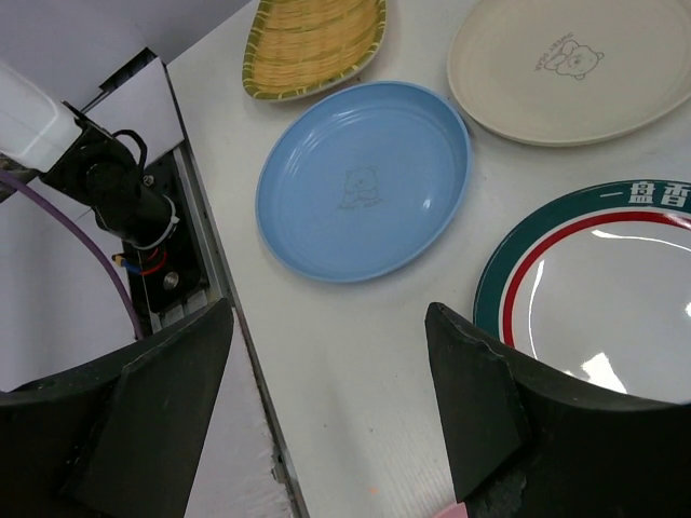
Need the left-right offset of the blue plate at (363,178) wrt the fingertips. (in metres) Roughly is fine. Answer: It's 0.02 m right.
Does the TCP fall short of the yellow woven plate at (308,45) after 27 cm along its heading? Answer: yes
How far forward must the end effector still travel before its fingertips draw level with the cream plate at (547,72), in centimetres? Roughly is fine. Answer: 27 cm forward.
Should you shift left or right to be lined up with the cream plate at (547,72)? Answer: Should be right.
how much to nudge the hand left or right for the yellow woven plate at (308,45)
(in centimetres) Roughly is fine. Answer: 4 cm left, more or less.
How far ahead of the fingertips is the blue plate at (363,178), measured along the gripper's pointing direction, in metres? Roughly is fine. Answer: About 0.23 m, forward only.
